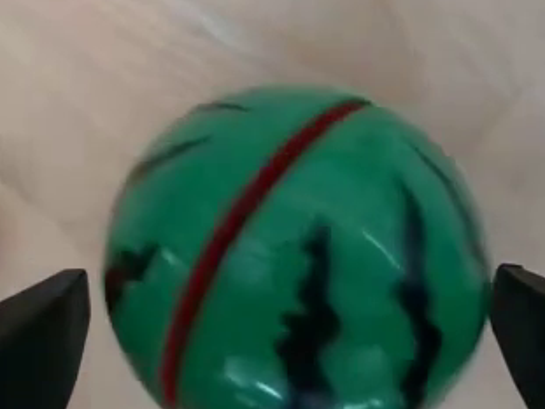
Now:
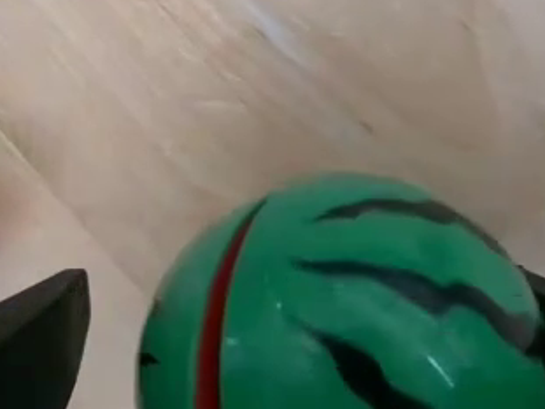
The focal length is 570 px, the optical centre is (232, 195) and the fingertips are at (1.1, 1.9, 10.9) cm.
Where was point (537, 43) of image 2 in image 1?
out of view
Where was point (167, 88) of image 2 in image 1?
[124, 94]
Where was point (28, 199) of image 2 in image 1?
[13, 222]
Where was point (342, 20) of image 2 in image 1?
[269, 3]
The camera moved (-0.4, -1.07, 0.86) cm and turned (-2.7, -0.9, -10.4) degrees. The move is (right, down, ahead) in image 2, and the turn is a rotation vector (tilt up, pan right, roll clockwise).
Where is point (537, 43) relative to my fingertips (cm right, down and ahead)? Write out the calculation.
In image 1: out of view, so can't triangulate
Depth ≈ 10.1 cm
Right of the camera = (x - centre x) · depth / focal length = (537 - 232) · 10.1 / 570 = 5.4 cm
Down from the camera = (y - centre y) · depth / focal length = (43 - 195) · 10.1 / 570 = -2.7 cm
Offset = (right, down, depth) - fingertips = (5.4, -2.7, 10.1) - (1.1, 1.9, 10.9) = (4.3, -4.6, -0.8) cm
Would the fingertips close on that exact spot? no
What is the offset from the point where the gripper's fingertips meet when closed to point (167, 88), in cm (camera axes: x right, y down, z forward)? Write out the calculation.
In image 1: (124, 94)
Lens distortion: small
Without the rotation = (124, 94) rotated by (2.7, 0.9, 10.4) degrees = (155, 49)
Disparity in y = 49 - 88 = -39 px
Pixels from centre = 49 - 195 = -146 px
Depth = (focal length · move down - pixels from centre · move ahead) / disparity = (570 · (-1.07) - (-146) · 0.86) / (-39) = (-609.9 - (-125.56)) / (-39) = -484.34 / (-39) = 12.4 cm
Right of the camera = (x - centre x) · depth / focal length = (167 - 232) · 12.4 / 570 = -1.4 cm
Down from the camera = (y - centre y) · depth / focal length = (88 - 195) · 12.4 / 570 = -2.3 cm
Offset = (right, down, depth) - fingertips = (-1.4, -2.3, 12.4) - (1.1, 1.9, 10.9) = (-2.5, -4.2, 1.5) cm
Would the fingertips close on that exact spot? no
